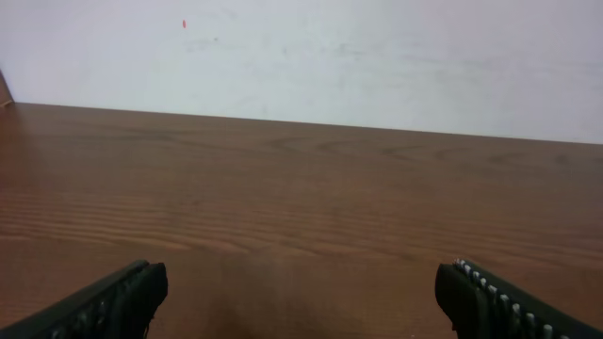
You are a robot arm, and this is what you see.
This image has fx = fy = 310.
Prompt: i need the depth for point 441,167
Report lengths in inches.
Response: 19.8 in

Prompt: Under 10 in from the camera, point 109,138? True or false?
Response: false

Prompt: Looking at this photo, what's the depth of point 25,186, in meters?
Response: 0.381 m

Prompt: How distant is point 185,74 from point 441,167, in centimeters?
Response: 48.9 cm

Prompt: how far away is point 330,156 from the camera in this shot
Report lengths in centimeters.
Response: 50.7 cm

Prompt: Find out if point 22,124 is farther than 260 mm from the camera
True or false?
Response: true

